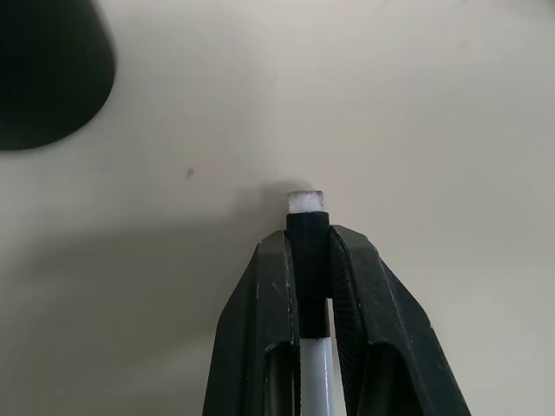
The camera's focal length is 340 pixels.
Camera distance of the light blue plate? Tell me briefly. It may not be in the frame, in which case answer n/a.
n/a
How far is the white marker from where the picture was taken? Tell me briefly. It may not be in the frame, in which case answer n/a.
Somewhere near 9.2 cm.
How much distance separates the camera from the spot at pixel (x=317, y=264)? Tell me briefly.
Estimated at 9.2 cm.
